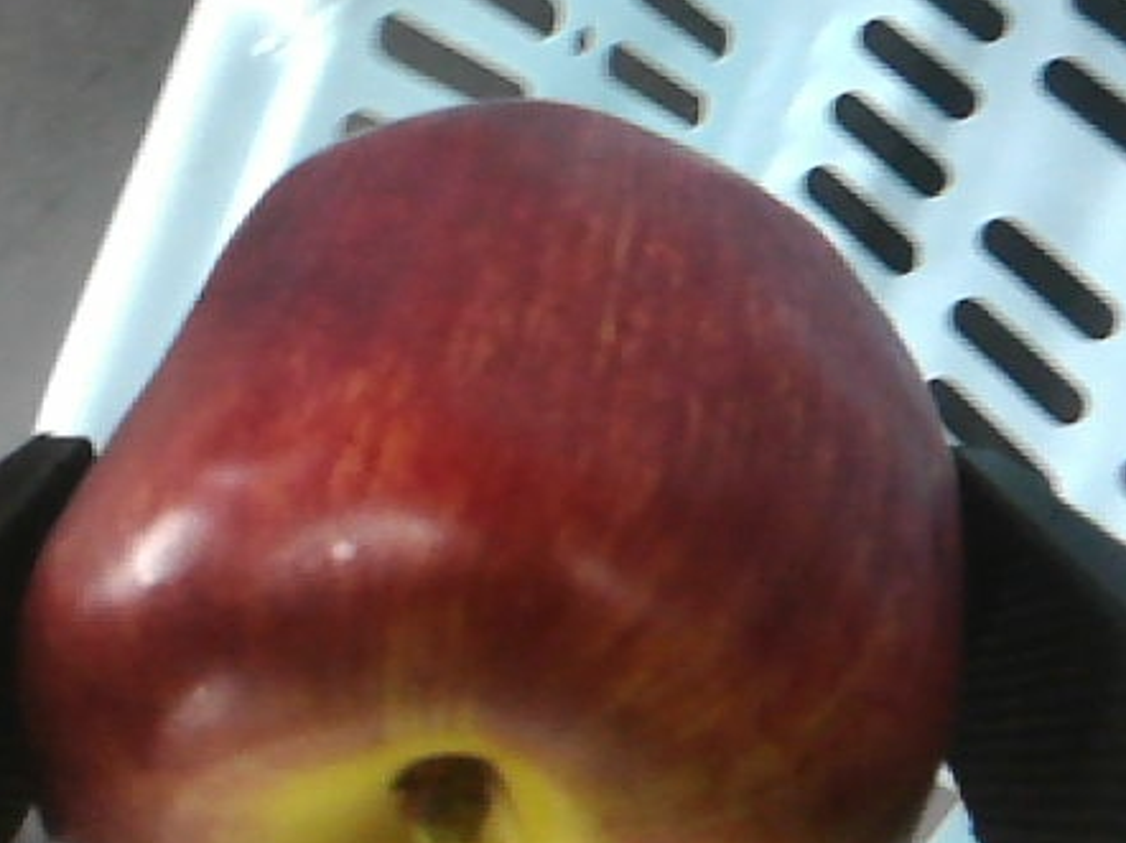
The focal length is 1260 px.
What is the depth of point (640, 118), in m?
0.253
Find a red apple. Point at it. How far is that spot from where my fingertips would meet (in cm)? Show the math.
Where the fingertips would meet: at (533, 558), depth ≈ 12.0 cm
Red apple: at (510, 538), depth ≈ 7.5 cm
Ahead = object depth - fingertip depth = 7.5 - 12.0 = -4.5 cm
Right of the fingertips ≈ -0.1 cm
Down from the fingertips ≈ -1.3 cm
Total distance = √(ahead² + right² + down²) = √((-4.5)² + (-0.1)² + (-1.3)²) = 4.7 cm
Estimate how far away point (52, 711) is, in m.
0.085
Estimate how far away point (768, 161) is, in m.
0.283
